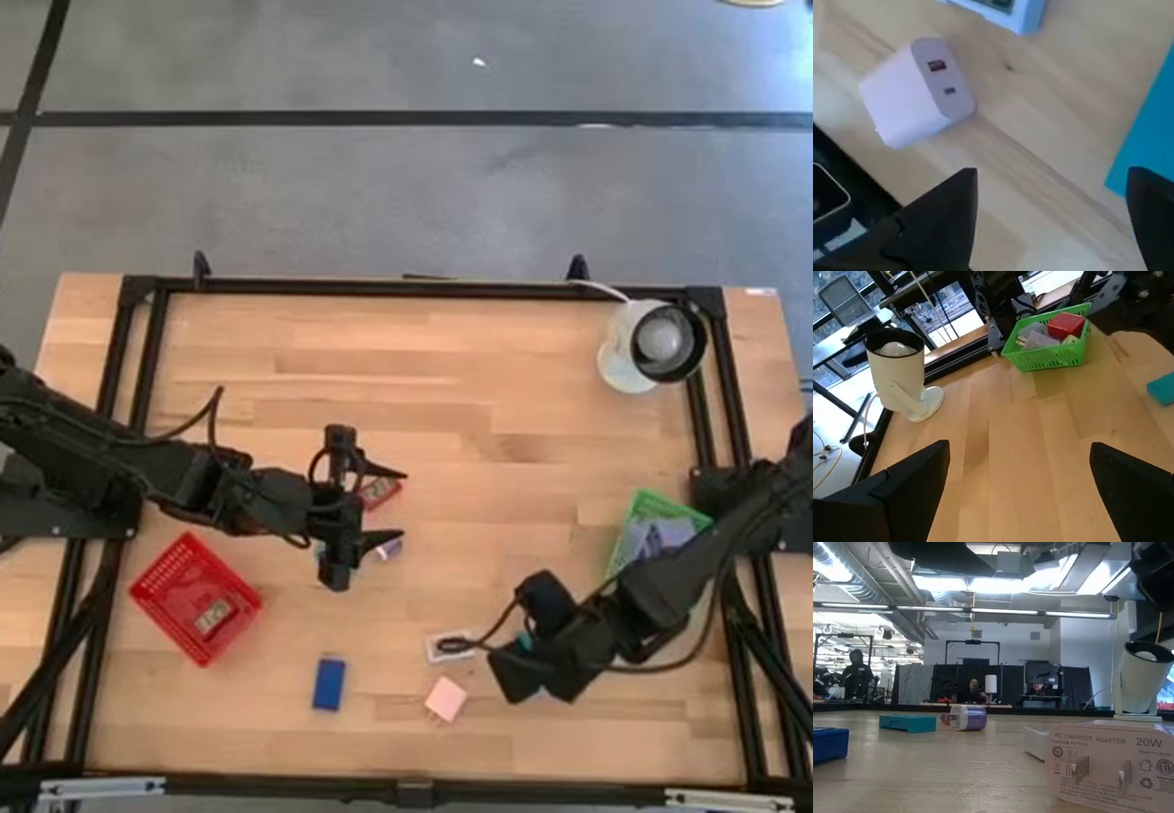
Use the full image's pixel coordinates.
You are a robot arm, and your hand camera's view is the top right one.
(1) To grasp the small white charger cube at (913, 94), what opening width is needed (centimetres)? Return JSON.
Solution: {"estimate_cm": 5.0}
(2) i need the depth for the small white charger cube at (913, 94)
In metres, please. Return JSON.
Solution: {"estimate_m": 0.171}
